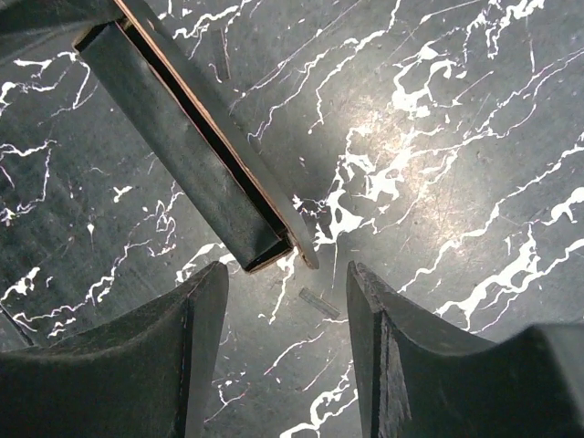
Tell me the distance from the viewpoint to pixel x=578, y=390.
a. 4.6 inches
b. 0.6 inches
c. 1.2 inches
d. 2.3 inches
c
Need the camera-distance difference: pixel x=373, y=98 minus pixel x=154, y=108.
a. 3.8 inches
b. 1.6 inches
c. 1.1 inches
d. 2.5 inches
d
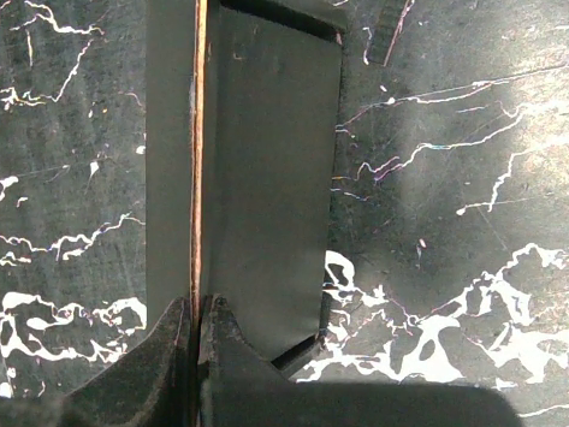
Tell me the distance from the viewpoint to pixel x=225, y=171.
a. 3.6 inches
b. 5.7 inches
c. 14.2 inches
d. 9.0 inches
b
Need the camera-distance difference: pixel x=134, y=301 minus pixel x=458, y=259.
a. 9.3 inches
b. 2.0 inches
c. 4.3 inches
b
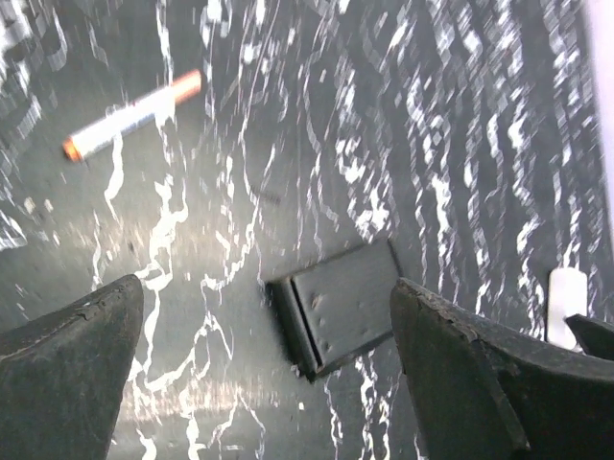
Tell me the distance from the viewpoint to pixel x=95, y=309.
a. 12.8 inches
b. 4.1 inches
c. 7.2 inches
b
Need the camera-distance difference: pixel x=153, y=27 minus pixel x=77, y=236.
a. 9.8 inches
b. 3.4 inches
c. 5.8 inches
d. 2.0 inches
d
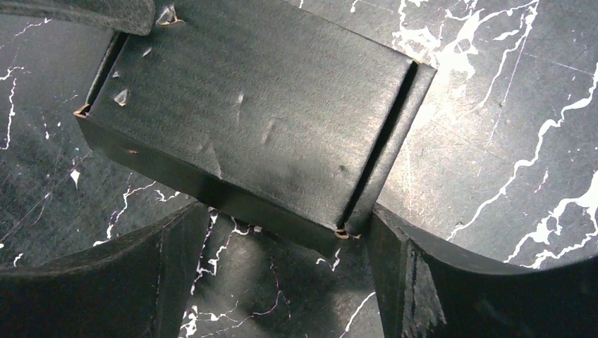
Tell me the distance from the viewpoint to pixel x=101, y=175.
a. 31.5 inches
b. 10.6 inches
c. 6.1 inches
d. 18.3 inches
c
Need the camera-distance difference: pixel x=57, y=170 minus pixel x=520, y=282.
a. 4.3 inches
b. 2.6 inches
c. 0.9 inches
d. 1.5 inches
a
